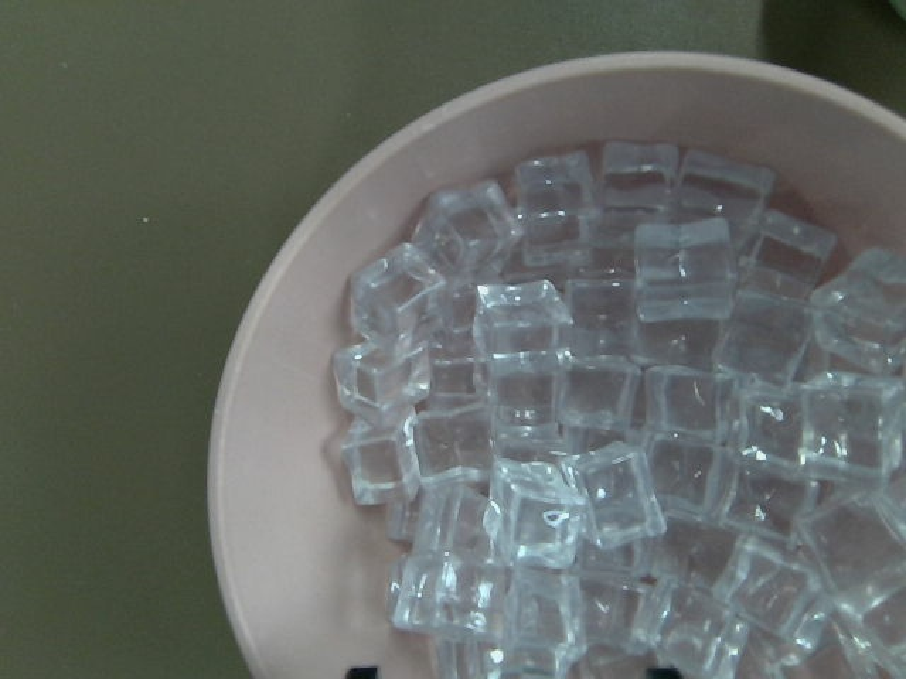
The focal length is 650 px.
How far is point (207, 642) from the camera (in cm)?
26.7
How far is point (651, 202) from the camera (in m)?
0.18
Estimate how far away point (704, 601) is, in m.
0.18
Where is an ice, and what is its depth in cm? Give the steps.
Location: (684, 260)
Edges: (638, 272), (735, 268)
Apparent span = sqrt((735 - 638)^2 + (272 - 268)^2) = 97 px
Physical span ≈ 2.5 cm
Depth = focal length * physical span / apparent span = 650 * 2.5 / 97 = 16.8 cm
